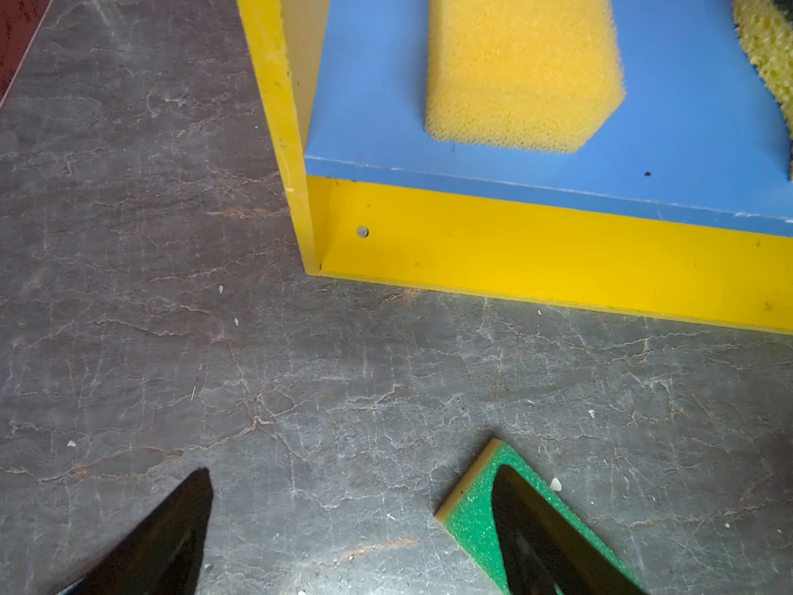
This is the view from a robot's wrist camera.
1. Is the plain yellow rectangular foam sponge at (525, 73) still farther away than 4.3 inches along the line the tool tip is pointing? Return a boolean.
False
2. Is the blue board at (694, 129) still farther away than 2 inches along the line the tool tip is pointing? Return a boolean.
True
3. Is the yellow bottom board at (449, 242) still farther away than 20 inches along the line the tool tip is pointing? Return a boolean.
False
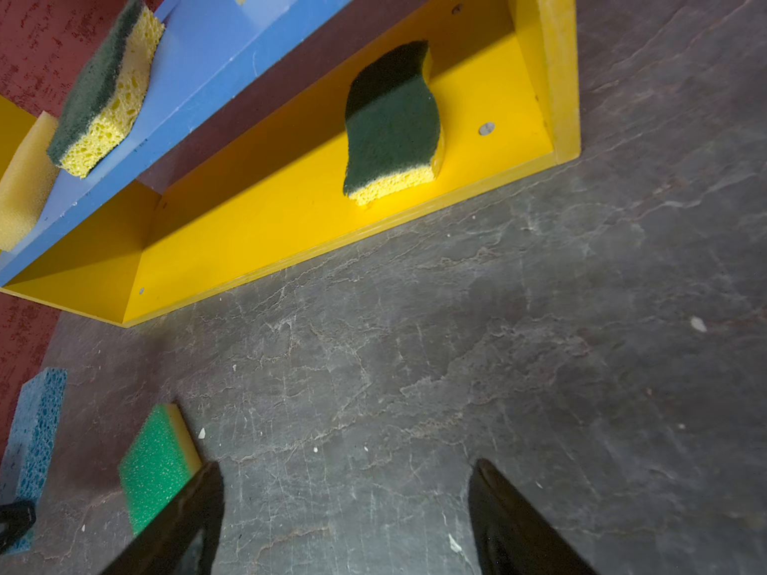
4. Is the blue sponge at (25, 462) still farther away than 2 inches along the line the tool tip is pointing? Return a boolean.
True
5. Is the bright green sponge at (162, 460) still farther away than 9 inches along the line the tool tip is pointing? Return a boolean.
False
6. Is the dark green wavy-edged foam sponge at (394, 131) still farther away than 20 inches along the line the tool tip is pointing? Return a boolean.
False
